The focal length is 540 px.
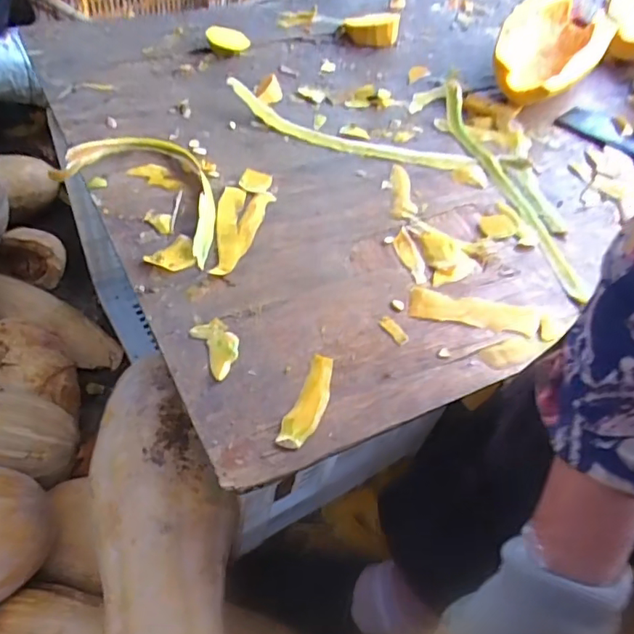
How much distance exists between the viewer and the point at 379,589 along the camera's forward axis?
0.547 meters

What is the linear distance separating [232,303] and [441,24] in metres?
0.707

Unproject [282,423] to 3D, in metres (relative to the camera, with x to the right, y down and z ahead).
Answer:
(-0.026, 0.079, 0.392)

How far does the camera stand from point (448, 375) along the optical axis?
442mm

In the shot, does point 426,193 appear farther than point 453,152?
No

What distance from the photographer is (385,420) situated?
0.405 meters

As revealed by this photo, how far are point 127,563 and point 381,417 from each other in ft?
0.768

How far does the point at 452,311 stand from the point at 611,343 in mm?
203

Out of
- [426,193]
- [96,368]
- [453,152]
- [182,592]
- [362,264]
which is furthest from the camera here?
[96,368]

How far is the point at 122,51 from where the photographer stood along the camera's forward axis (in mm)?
730

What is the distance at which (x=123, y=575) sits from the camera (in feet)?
1.356

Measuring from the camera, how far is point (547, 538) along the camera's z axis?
27.7cm

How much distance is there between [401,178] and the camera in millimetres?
611

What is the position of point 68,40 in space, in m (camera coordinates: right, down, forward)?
(-0.338, -0.373, 0.731)

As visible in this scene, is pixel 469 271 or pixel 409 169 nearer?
pixel 469 271

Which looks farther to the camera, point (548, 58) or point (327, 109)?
point (548, 58)

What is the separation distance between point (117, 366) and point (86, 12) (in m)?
0.844

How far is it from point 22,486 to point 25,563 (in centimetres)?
6.8

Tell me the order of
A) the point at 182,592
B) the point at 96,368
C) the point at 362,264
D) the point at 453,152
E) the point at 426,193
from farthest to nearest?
the point at 96,368, the point at 453,152, the point at 426,193, the point at 362,264, the point at 182,592

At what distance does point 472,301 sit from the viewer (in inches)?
19.51

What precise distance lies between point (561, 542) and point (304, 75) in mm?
666

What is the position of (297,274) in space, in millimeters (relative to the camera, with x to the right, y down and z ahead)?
(-19, -37, 488)

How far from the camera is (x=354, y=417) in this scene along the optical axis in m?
0.403
